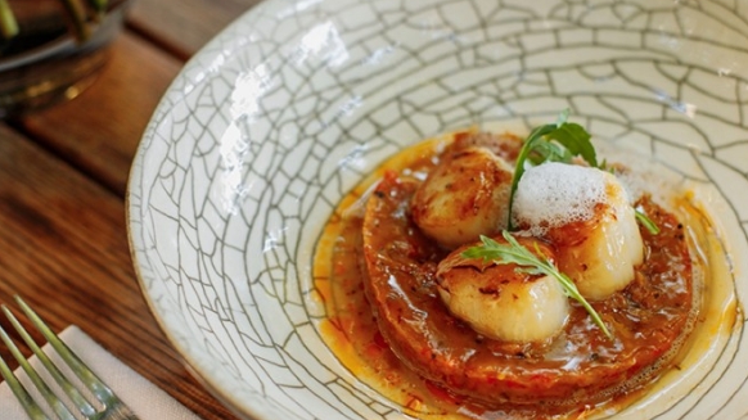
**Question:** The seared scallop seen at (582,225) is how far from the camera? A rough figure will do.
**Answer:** Roughly 52 cm.

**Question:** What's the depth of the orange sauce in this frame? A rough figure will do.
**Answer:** About 51 cm from the camera.

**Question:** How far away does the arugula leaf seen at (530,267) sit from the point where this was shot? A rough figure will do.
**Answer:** About 50 cm.

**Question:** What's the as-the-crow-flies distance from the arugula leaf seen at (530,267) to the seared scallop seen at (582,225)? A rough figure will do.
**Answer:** roughly 2 cm

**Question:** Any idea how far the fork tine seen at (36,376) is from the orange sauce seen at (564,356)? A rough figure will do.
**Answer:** Somewhere around 16 cm.

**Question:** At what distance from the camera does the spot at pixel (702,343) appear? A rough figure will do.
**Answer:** I'd say 51 cm.

